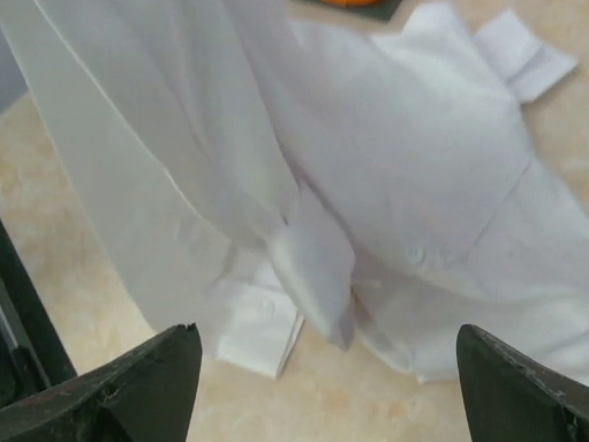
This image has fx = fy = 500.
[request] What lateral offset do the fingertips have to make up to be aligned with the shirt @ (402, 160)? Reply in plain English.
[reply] That's 5.8 centimeters to the right.
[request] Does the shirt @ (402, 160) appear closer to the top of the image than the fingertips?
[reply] Yes.
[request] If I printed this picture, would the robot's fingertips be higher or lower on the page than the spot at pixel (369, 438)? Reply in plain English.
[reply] In the picture, the robot's fingertips appear higher than the spot at pixel (369, 438).
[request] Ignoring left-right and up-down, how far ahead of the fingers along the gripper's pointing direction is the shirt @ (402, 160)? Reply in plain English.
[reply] 25.1 centimeters or so.
